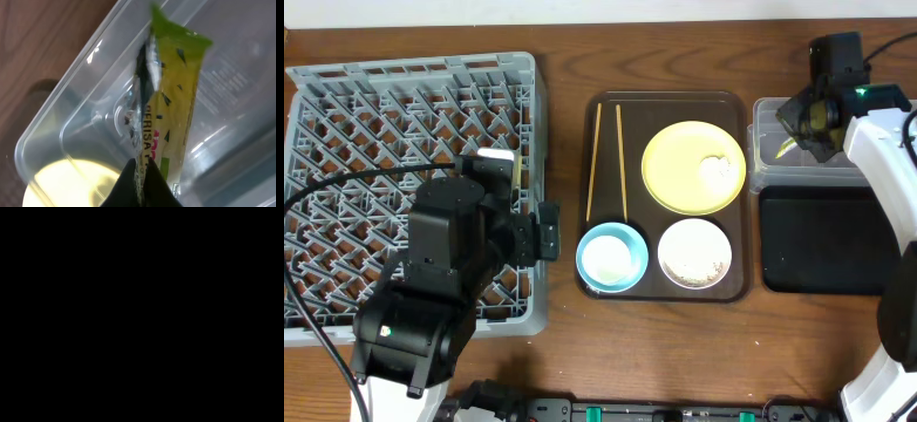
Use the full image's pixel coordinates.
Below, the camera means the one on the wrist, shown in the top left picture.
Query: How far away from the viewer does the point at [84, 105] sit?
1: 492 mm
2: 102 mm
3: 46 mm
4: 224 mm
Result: 4
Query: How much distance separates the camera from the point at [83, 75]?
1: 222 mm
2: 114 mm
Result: 1
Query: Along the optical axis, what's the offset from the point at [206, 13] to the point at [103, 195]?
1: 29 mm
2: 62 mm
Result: 2
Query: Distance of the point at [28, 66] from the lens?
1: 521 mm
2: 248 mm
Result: 2
